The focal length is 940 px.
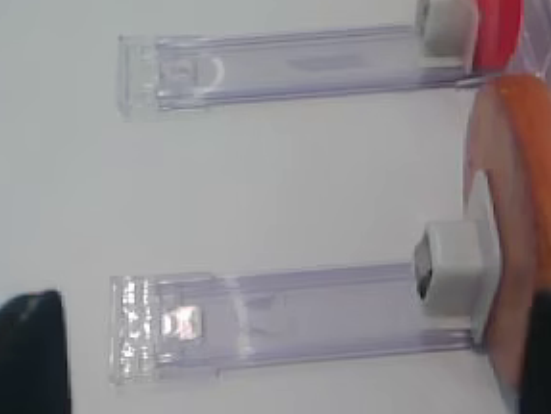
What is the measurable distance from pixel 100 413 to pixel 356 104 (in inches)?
6.09

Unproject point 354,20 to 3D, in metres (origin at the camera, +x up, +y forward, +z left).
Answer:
(0.082, 0.406, -0.035)

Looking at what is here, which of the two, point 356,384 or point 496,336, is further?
point 356,384

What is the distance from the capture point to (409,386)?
32.3 cm

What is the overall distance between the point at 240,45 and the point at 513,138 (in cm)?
16.6

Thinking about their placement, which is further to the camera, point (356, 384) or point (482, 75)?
point (482, 75)

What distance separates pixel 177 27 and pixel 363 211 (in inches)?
4.80

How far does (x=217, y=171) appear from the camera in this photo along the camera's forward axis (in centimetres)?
36.9

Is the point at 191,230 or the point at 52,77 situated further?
the point at 52,77

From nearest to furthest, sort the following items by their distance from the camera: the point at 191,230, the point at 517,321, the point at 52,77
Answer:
the point at 517,321, the point at 191,230, the point at 52,77

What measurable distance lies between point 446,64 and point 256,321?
13.4 cm

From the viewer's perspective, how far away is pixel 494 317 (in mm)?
299

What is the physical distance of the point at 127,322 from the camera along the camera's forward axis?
338 mm

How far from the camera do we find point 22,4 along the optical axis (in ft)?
1.37

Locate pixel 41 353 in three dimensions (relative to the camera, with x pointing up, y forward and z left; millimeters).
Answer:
(-16, 109, 26)

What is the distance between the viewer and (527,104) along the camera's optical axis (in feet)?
0.88

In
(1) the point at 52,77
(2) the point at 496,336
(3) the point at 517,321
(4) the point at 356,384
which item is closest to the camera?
(3) the point at 517,321

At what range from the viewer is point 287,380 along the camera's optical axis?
0.33 meters

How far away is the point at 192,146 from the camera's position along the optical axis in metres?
0.38

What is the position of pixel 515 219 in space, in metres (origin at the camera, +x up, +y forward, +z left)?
(-0.003, 0.268, -0.068)

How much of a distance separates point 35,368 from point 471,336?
241 millimetres

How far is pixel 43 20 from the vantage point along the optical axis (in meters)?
0.41
